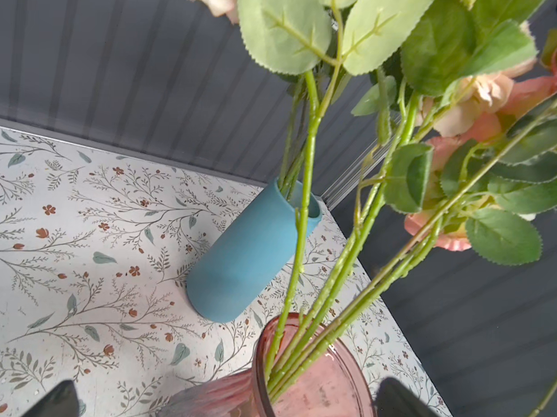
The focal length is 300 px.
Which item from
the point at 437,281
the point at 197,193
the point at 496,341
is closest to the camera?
the point at 197,193

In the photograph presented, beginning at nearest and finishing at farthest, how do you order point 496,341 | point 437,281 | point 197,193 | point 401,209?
point 401,209, point 197,193, point 496,341, point 437,281

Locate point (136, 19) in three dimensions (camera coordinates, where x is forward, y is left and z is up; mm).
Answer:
(435, 214, 265)

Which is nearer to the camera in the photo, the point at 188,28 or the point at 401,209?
the point at 401,209

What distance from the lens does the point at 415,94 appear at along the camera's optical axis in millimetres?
191

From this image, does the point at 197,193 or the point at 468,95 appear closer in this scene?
the point at 468,95

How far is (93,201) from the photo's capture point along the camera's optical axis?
431 mm

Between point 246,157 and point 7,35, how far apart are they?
1.555 feet

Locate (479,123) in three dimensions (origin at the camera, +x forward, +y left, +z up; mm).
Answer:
(232, -131, 53)

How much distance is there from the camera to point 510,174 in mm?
202

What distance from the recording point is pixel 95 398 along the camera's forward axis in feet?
0.93

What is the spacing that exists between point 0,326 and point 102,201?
0.22 metres

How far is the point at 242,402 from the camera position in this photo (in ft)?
0.71

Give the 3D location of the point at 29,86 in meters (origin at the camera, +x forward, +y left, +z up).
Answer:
(0.423, 0.390, 0.181)

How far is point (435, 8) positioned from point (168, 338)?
1.292 feet

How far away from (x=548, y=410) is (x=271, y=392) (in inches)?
25.63

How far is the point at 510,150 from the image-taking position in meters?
0.20

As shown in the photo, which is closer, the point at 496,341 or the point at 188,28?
the point at 188,28

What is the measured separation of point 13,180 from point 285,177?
374mm

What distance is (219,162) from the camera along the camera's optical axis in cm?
70.2

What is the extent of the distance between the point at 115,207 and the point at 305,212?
0.39 m

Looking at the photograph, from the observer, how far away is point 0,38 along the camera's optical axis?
1.213 feet

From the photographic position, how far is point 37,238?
34.1 centimetres
